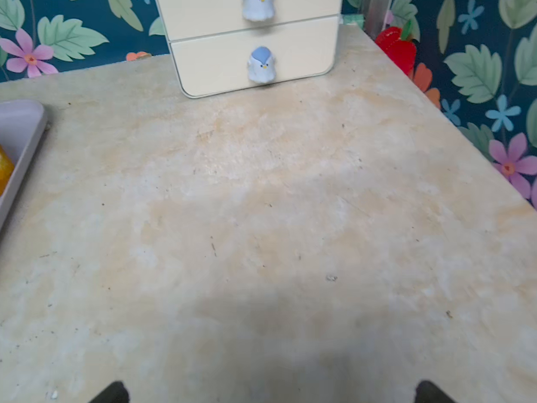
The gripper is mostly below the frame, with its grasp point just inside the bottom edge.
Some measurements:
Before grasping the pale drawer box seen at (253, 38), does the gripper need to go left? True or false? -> true
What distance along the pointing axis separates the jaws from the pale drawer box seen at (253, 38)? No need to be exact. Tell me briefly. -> Still 270 mm.
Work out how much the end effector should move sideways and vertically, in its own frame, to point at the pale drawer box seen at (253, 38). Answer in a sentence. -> The gripper should go 18 mm left and 120 mm up.
